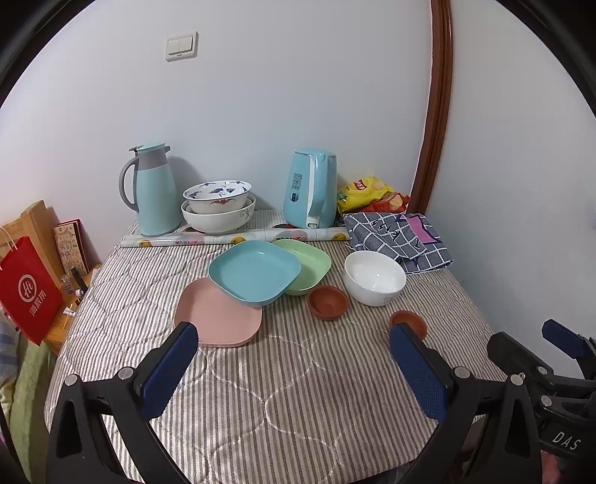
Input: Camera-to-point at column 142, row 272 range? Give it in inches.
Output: Its depth is about 16.8 inches.
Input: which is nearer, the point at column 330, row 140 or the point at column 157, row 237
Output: Looks like the point at column 157, row 237.
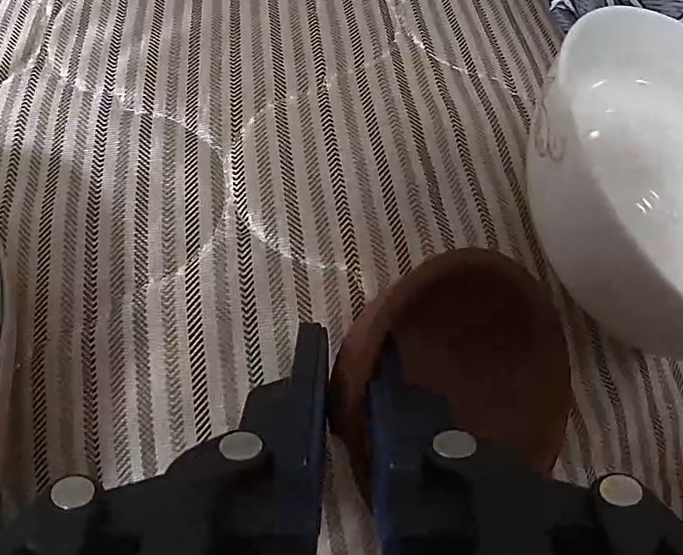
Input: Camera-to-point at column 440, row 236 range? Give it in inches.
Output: Its depth is about 6.8 inches.
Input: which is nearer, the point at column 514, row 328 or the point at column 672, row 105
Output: Looks like the point at column 514, row 328.
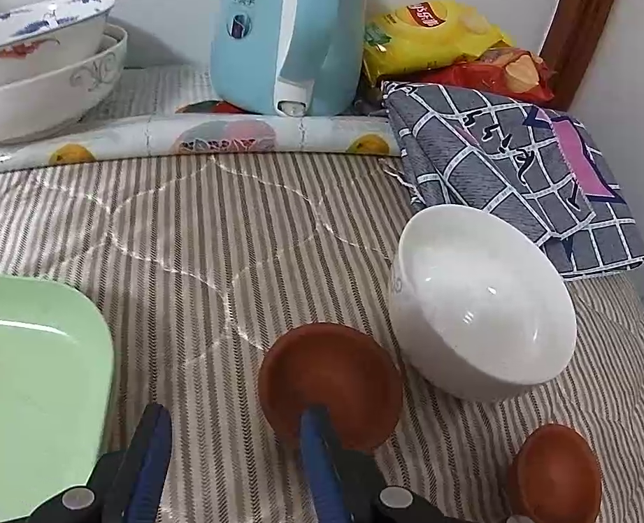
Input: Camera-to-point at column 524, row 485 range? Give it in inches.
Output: Its depth is about 7.3 inches.
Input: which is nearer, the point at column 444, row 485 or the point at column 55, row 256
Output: Looks like the point at column 444, row 485.
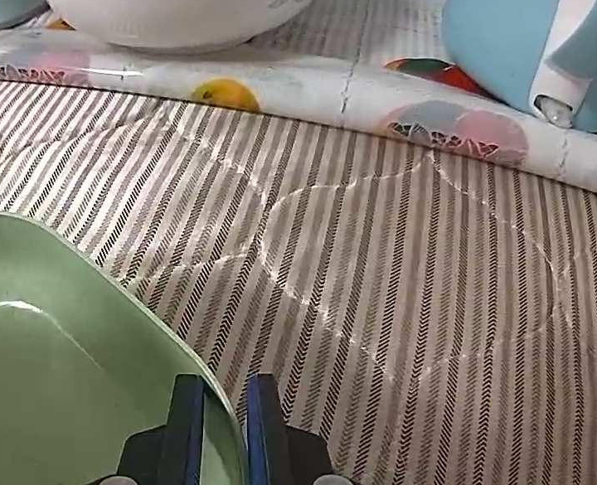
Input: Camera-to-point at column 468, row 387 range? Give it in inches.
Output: Its depth is about 7.7 inches.
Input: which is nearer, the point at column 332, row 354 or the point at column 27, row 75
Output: Looks like the point at column 332, row 354.
